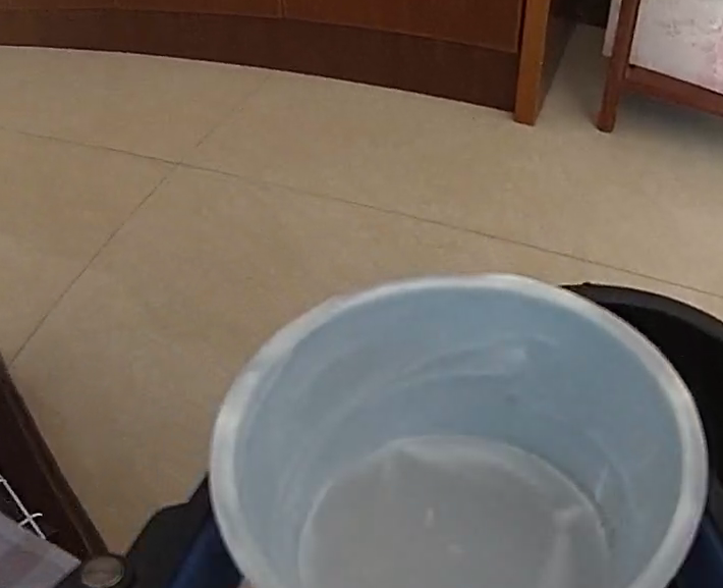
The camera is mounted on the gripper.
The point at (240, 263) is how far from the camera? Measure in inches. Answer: Along the camera's viewing axis, the point at (240, 263) is 28.4 inches out.
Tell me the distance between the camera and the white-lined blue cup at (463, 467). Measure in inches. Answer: From where the picture was taken, the white-lined blue cup at (463, 467) is about 5.2 inches away.
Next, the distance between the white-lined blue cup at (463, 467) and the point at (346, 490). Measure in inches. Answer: The distance separating the white-lined blue cup at (463, 467) and the point at (346, 490) is roughly 1.0 inches.
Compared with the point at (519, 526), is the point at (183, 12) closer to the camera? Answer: no
